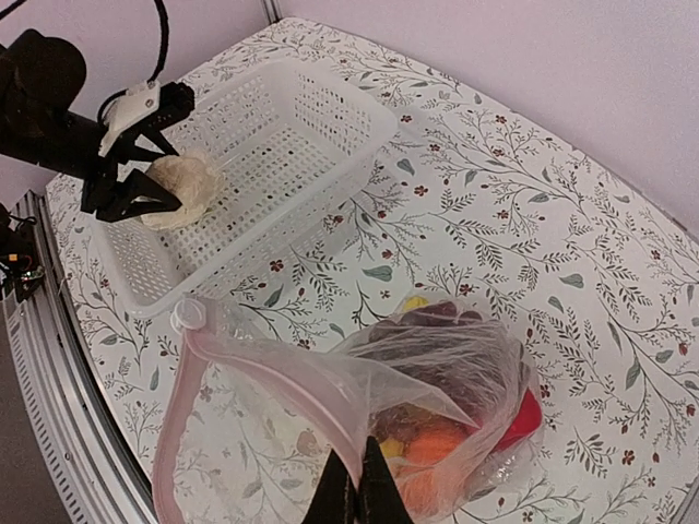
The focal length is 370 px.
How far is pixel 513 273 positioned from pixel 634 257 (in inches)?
6.87

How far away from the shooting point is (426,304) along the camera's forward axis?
382 millimetres

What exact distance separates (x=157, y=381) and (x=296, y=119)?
41.4 cm

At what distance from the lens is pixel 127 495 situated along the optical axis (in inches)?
12.29

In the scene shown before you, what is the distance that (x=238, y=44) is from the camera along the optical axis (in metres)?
0.74

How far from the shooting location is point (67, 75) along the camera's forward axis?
191mm

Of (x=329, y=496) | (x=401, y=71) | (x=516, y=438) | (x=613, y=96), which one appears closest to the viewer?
(x=329, y=496)

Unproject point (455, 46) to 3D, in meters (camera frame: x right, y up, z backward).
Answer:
(0.172, 0.349, -0.525)

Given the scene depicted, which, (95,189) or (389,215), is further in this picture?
(389,215)

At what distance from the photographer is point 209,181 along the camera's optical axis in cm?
37.3

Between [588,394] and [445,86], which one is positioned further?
[445,86]

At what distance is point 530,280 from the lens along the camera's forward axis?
1.253ft

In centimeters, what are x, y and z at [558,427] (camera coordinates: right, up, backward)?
(20.5, -16.6, -30.2)

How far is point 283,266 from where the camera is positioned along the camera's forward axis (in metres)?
0.43

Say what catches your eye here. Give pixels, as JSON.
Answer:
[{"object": "pinkish zipper", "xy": [169, 438]}]

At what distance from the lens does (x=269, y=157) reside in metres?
0.52

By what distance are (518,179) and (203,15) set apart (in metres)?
0.77

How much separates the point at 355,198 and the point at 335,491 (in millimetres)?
419
